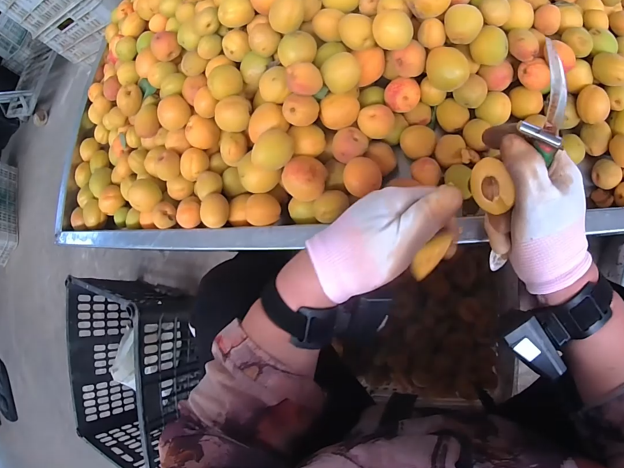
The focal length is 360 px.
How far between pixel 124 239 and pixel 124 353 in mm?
369

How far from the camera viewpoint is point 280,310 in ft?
0.879

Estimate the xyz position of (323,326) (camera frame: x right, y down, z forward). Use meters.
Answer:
(0.007, 0.074, 0.278)

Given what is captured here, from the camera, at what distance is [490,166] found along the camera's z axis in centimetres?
23.1

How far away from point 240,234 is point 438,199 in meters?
0.244

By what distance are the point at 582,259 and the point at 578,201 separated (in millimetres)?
45

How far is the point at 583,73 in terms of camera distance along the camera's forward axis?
27.9 centimetres

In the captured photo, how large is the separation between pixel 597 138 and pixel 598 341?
0.245 meters

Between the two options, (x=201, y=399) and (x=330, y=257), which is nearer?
(x=330, y=257)

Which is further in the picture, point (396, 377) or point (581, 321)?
point (396, 377)

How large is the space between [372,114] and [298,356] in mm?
248

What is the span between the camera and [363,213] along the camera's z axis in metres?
0.258

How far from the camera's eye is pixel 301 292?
261 millimetres

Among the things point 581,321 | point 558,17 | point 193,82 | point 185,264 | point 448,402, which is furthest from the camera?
point 185,264

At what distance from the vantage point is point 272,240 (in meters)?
0.395

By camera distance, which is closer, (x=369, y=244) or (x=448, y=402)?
(x=369, y=244)

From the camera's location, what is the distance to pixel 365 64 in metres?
0.347

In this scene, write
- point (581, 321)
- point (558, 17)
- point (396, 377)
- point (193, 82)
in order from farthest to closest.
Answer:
point (396, 377), point (193, 82), point (558, 17), point (581, 321)

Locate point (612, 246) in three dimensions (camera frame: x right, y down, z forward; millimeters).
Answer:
(657, 42, 584)

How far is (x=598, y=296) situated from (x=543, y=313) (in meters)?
0.046

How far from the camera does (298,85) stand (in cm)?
32.7

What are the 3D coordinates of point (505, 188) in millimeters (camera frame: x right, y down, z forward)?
(134, -31, 221)

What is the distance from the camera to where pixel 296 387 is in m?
0.286
